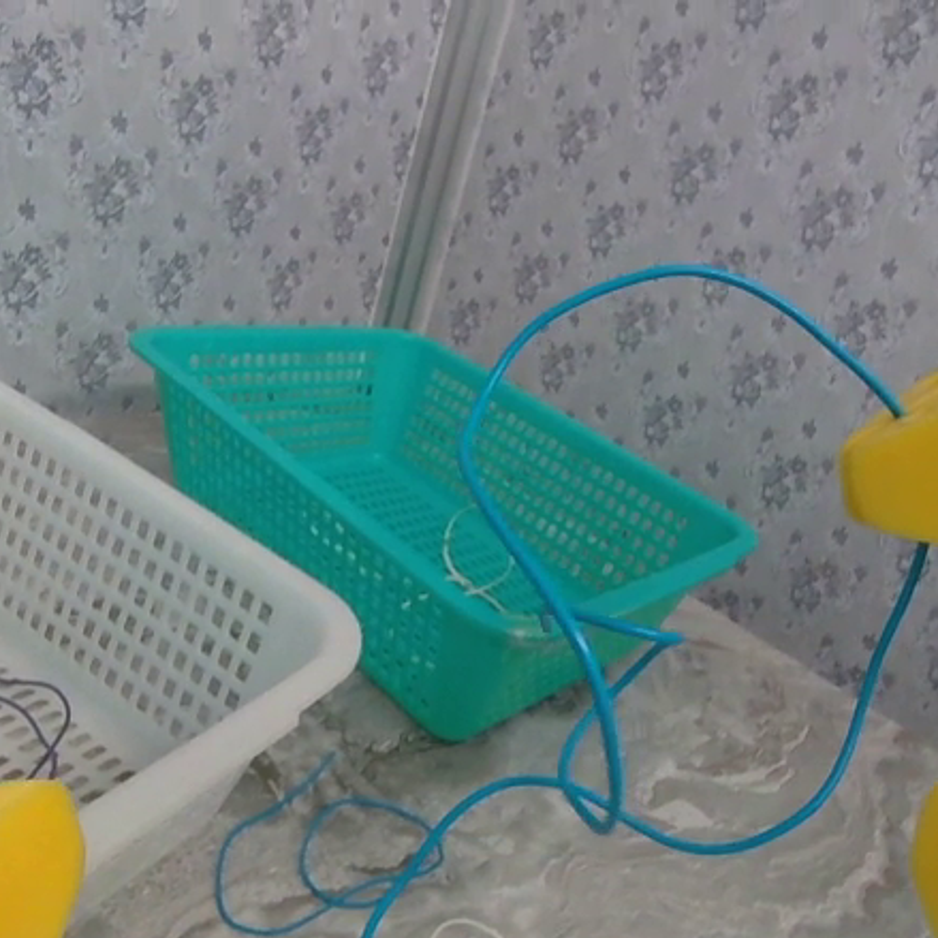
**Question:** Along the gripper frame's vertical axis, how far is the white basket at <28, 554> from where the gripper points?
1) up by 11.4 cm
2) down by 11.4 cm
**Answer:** 2

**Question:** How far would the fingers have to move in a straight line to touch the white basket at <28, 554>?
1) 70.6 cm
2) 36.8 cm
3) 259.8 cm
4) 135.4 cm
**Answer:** 2

